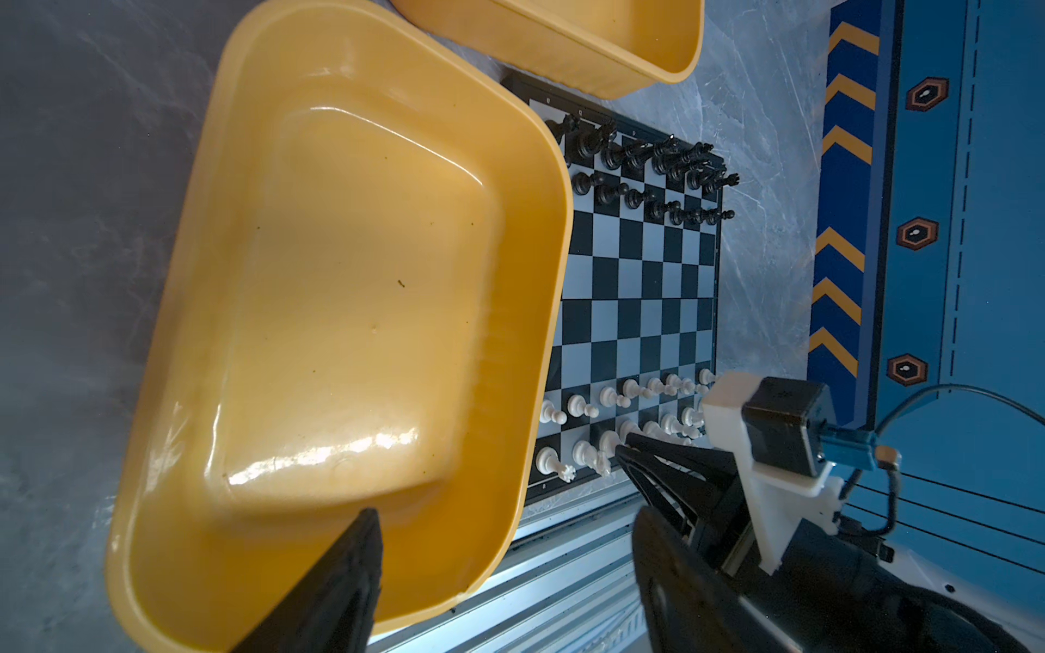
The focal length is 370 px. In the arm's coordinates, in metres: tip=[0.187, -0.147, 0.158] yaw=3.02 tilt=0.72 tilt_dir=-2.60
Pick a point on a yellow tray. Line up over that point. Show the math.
Yellow tray: pixel (346, 370)
Spot straight below the gripper: (364, 403)
Offset right in the picture ≈ -0.009 m
Offset up in the picture ≈ 0.019 m
Picture right, in the arm's axes = (cos(yaw), sin(yaw)) = (cos(3.02), sin(3.02)) = (-0.993, 0.121)
Picture up, in the arm's axes = (-sin(yaw), cos(yaw)) = (-0.121, -0.993)
Move = offset right · picture right + offset up · picture up = -0.009 · (-0.993, 0.121) + 0.019 · (-0.121, -0.993) = (0.007, -0.020) m
Goal = tip + move = (0.187, -0.147) + (0.007, -0.020) = (0.194, -0.167) m
Distance to move = √(0.007² + (-0.020)²) = 0.021 m
Lined up before moving (within 0.02 m)? 0.021 ≥ 0.02, so no
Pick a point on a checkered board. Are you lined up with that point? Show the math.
Checkered board: pixel (640, 287)
Spot straight below the gripper: (364, 403)
Offset right in the picture ≈ 0.235 m
Offset up in the picture ≈ 0.067 m
Picture right, in the arm's axes = (cos(yaw), sin(yaw)) = (cos(3.02), sin(3.02)) = (-0.993, 0.121)
Picture up, in the arm's axes = (-sin(yaw), cos(yaw)) = (-0.121, -0.993)
Move = offset right · picture right + offset up · picture up = 0.235 · (-0.993, 0.121) + 0.067 · (-0.121, -0.993) = (-0.241, -0.038) m
Goal = tip + move = (0.187, -0.147) + (-0.241, -0.038) = (-0.054, -0.185) m
Distance to move = √((-0.241)² + (-0.038)²) = 0.244 m
Lined up (within 0.02 m)? 0.244 ≥ 0.02, so no
